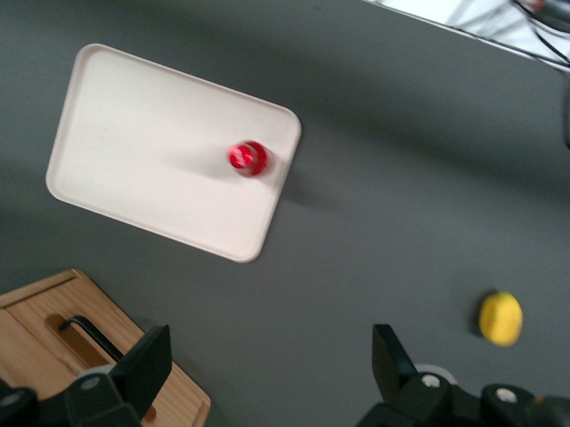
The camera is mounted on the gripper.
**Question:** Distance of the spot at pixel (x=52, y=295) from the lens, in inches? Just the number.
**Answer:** 19.5

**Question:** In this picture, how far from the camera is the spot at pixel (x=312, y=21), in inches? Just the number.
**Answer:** 21.3

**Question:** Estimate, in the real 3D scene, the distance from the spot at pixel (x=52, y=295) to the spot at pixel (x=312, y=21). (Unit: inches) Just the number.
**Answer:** 22.6

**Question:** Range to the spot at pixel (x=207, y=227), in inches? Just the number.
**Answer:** 22.8

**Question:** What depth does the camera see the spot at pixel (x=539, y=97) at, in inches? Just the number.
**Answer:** 21.8

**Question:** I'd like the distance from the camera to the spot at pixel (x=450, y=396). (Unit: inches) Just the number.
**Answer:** 3.5

